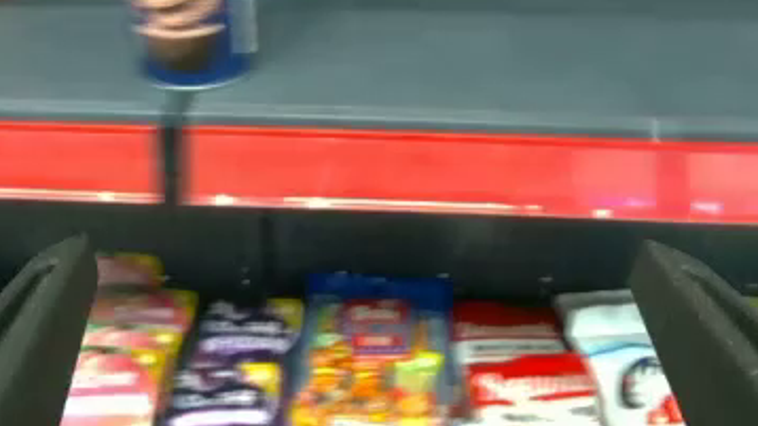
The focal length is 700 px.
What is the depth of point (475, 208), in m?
0.359
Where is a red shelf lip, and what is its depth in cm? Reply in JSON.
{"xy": [405, 172], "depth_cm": 35.5}
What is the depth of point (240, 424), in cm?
69.0
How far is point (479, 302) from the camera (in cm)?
82.2
